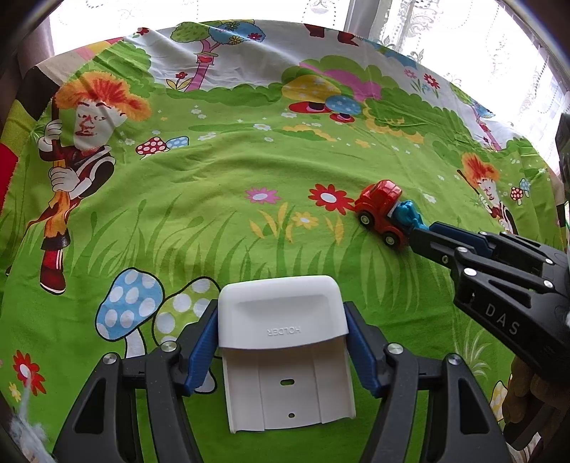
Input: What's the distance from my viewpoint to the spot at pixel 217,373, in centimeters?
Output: 10.3 centimeters
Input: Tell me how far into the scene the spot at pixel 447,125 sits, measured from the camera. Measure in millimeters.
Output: 281 millimeters
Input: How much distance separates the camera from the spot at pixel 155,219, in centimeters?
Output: 14.7 centimeters
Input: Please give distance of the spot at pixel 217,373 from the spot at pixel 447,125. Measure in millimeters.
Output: 498 millimeters
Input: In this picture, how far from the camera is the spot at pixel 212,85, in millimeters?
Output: 239 millimeters
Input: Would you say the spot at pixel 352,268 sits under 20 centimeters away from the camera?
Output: yes
